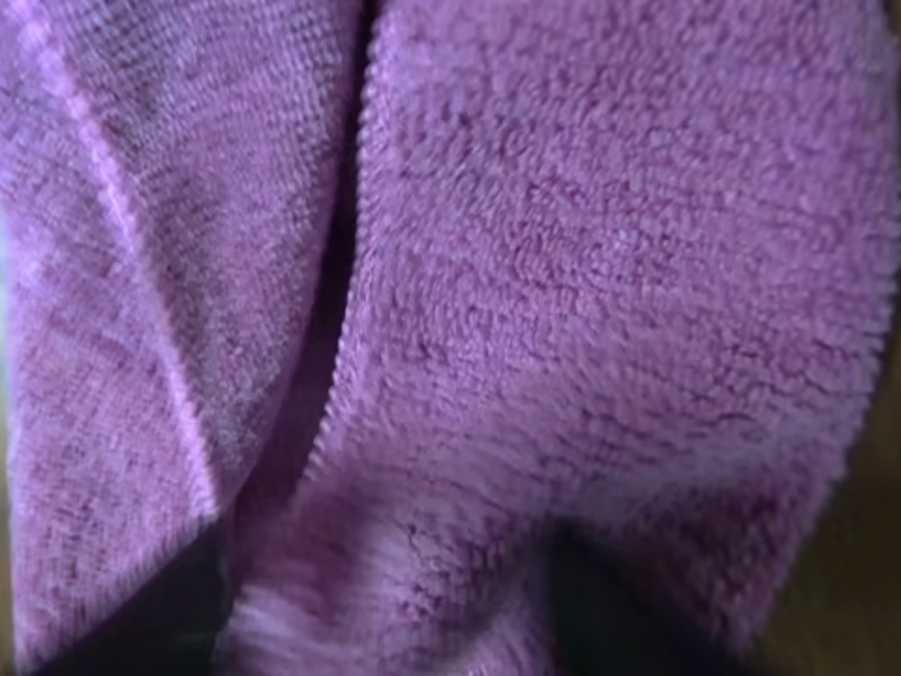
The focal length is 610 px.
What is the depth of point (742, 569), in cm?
9.7
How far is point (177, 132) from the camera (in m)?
0.087
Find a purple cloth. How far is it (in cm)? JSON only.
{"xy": [629, 198], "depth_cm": 8.4}
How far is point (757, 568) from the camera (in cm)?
9.7
